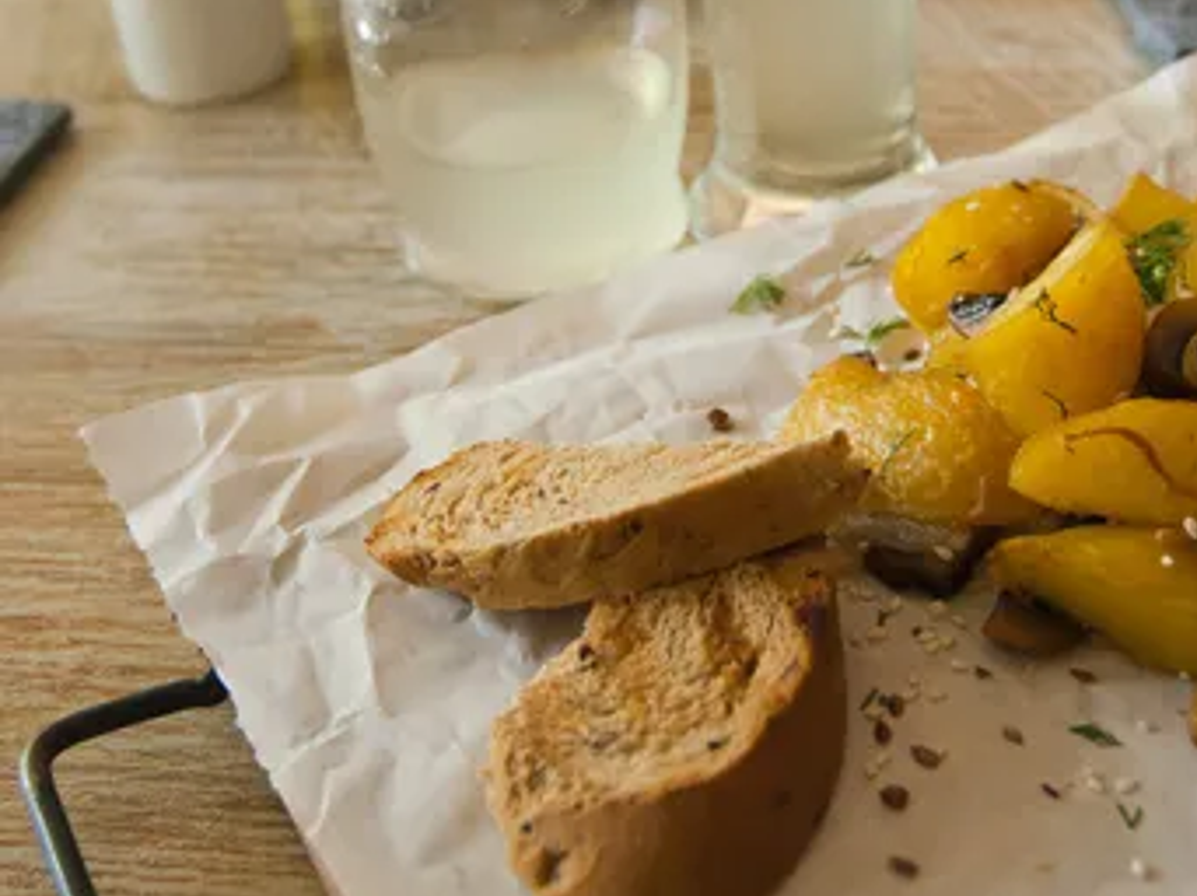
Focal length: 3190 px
Query: In this image, which is closer: the white toothpick holder seen at column 197, row 8 or the toasted bread slice seen at column 607, row 516? Answer in a sentence.
Result: Measured from the camera, the closer of the white toothpick holder seen at column 197, row 8 and the toasted bread slice seen at column 607, row 516 is the toasted bread slice.
Query: How much distance lies between the toasted bread slice seen at column 607, row 516 and the white toothpick holder seen at column 197, row 8, point to point? Answer in a sentence.
Result: The actual distance between the toasted bread slice seen at column 607, row 516 and the white toothpick holder seen at column 197, row 8 is close to 0.234m.
Query: How much distance separates the camera from the roasted potato wedge seen at column 1142, row 593? Answer in a sentence.
Result: The image puts the roasted potato wedge seen at column 1142, row 593 at a depth of 0.483m.
Query: I'd like the real length of the toasted bread slice seen at column 607, row 516, please. Answer in a sentence.
Result: Judging from the image, the toasted bread slice seen at column 607, row 516 is about 0.077m long.
